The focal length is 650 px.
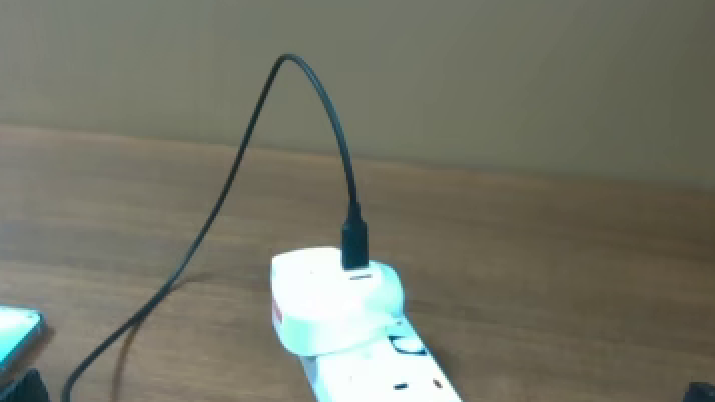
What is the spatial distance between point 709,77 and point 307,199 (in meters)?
0.376

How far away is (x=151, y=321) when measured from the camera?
404 mm

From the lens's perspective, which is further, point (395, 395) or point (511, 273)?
point (511, 273)

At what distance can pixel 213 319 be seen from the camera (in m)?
0.409

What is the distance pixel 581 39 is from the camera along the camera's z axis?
1.874ft

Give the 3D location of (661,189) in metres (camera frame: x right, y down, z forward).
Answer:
(0.290, -0.012, 0.615)

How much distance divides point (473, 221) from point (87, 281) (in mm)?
300

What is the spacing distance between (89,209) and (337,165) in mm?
226

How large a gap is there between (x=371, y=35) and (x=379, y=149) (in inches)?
4.52

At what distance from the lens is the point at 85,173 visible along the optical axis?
0.581 metres

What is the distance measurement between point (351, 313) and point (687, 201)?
0.403 m

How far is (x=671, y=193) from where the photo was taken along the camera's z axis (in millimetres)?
612

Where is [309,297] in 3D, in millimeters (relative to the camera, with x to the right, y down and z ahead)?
(-25, 50, 345)

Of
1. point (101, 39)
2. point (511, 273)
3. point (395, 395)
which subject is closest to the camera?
point (395, 395)

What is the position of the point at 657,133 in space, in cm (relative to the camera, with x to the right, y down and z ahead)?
(28.3, -6.4, 60.5)

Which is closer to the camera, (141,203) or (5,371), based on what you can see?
(5,371)

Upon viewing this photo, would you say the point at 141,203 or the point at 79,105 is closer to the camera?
the point at 141,203

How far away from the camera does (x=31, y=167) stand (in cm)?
58.8

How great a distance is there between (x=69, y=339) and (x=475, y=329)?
246mm

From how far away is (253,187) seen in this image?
0.574 meters

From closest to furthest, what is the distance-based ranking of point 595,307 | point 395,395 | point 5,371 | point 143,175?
1. point 395,395
2. point 5,371
3. point 595,307
4. point 143,175

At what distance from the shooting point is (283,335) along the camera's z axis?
1.144 ft

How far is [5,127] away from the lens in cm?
66.6
